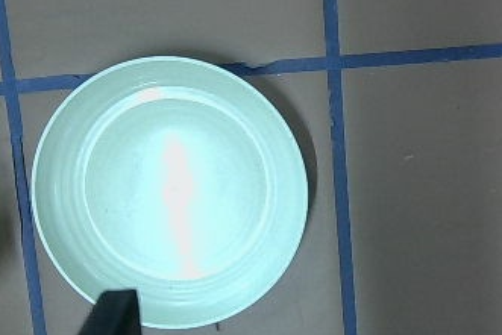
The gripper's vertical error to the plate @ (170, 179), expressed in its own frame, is 71 mm down.
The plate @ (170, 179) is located 377 mm from the end effector's fingertips.
